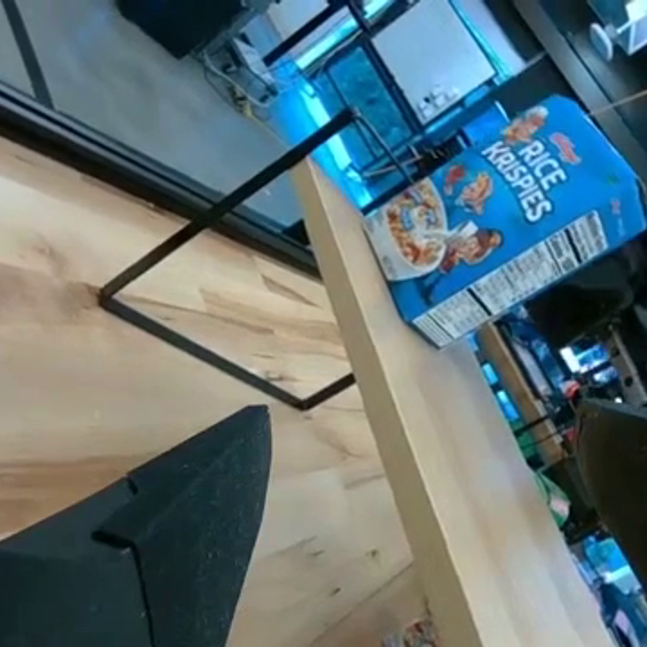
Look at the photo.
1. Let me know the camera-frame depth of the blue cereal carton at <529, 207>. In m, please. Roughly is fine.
From the viewpoint of this photo, the blue cereal carton at <529, 207> is 0.26m away.
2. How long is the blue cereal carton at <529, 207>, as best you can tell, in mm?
The true length of the blue cereal carton at <529, 207>, not its pixel size, is 116mm.
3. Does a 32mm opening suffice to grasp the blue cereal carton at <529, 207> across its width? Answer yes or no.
no
